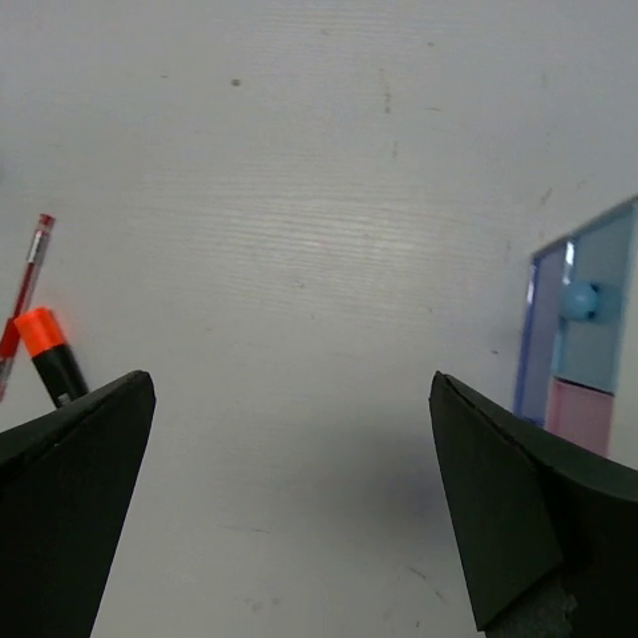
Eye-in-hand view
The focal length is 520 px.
To be level with the black-bodied orange highlighter, the gripper must still advance 14.4 centimetres.
Along where the gripper points, the separation between its tips and the drawer @ (600, 246) is 9.1 centimetres.
The gripper's remaining advance to be level with the red pen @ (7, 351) is 15.4 centimetres.
To line the gripper up with the black-bodied orange highlighter, it needs to move 18.8 centimetres to the left.
Relative to the gripper, the red pen is on the left.
Lining my fingers up with the drawer @ (600, 246) takes a sideways move of 13.3 centimetres to the right.
